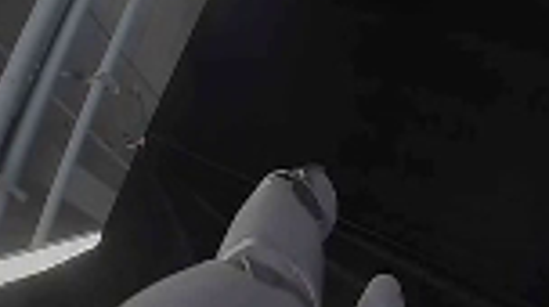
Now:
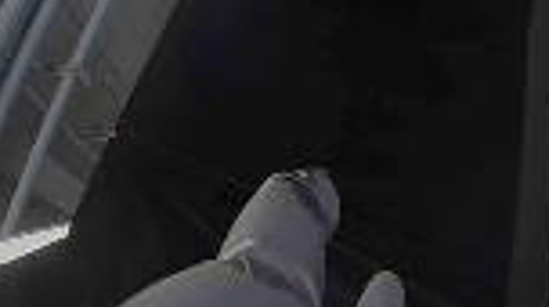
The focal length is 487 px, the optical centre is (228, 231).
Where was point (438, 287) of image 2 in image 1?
[475, 288]
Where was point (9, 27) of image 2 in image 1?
[37, 38]
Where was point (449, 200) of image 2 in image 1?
[485, 198]
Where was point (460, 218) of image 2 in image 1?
[496, 217]
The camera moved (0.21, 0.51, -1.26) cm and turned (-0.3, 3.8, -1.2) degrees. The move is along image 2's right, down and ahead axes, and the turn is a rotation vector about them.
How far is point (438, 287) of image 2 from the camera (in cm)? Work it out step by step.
Match in image 1: (475, 288)
Lens distortion: too large to triangulate
Estimated depth: about 109.5 cm
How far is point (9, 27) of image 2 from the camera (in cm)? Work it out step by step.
Match in image 1: (37, 38)
Lens distortion: too large to triangulate
Estimated depth: about 212.7 cm
